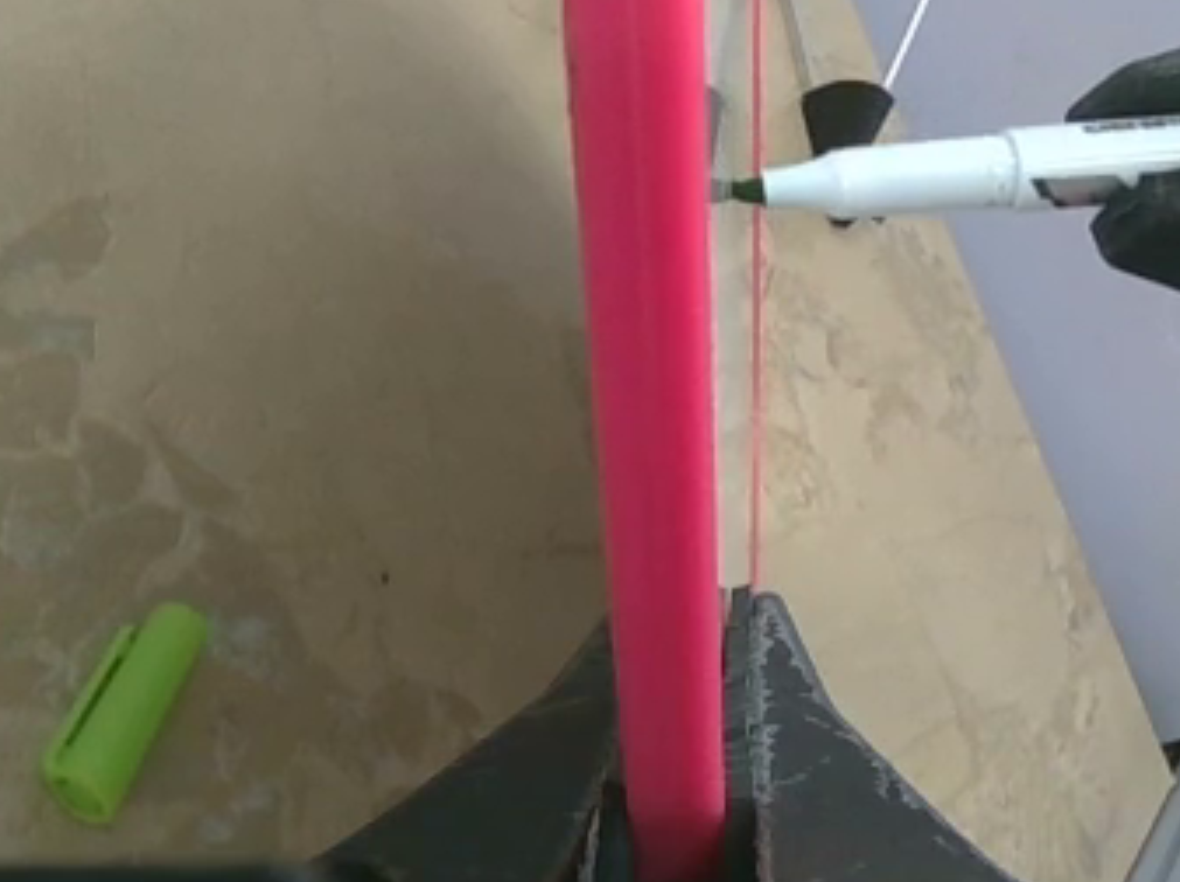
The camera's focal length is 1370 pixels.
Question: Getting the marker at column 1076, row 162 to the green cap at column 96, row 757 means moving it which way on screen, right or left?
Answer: left

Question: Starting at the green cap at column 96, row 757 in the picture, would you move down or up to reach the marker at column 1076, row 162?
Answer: up

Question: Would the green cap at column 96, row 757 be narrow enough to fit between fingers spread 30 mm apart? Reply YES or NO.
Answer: YES

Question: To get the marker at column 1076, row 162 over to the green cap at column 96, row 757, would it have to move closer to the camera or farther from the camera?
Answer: farther

